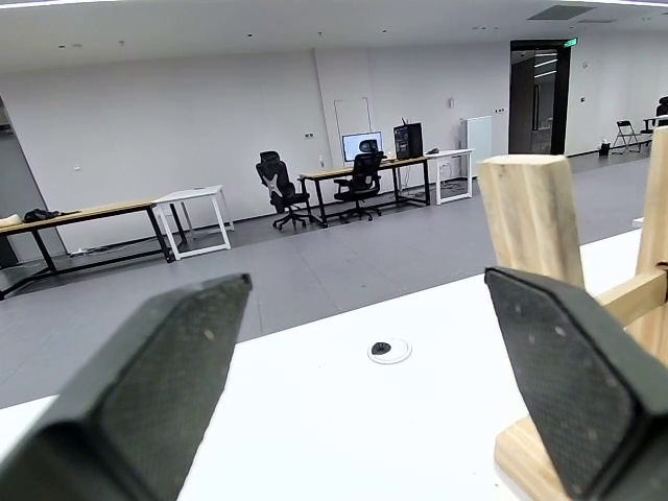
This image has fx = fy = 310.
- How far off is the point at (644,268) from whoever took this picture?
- Looks like 23.8 centimetres.
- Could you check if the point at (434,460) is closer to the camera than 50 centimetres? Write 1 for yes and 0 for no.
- 1
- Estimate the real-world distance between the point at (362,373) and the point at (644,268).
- roughly 28.6 centimetres
